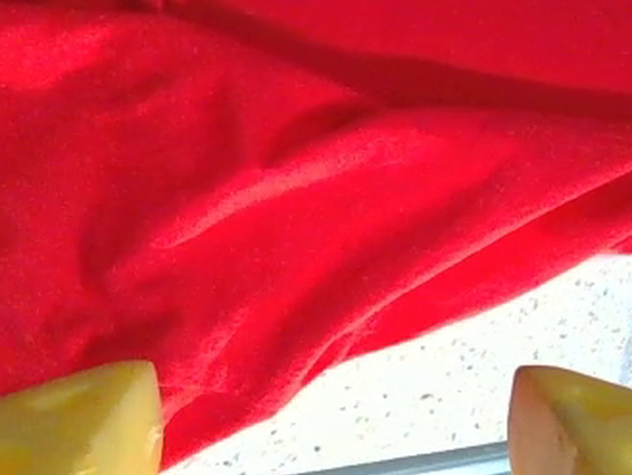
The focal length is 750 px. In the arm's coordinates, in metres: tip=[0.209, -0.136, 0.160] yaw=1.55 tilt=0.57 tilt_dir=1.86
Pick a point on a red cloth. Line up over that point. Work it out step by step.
Red cloth: pixel (221, 25)
Going straight down, the gripper lands at: (75, 122)
Error right in the image ≈ 0.048 m
Error up in the image ≈ 0.022 m
Image right, in the arm's axes = (cos(yaw), sin(yaw)) = (cos(1.55), sin(1.55)) = (0.021, 1.000)
Image up, in the arm's axes = (-sin(yaw), cos(yaw)) = (-1.000, 0.021)
Move = error right × image right + error up × image up = 0.048 × (0.021, 1.000) + 0.022 × (-1.000, 0.021) = (-0.021, 0.048) m
New position = tip + move = (0.209, -0.136) + (-0.021, 0.048) = (0.188, -0.088) m
Length of the move = √((-0.021)² + 0.048²) = 0.052 m
Lined up before moving (within 0.02 m)? 0.052 ≥ 0.02, so no
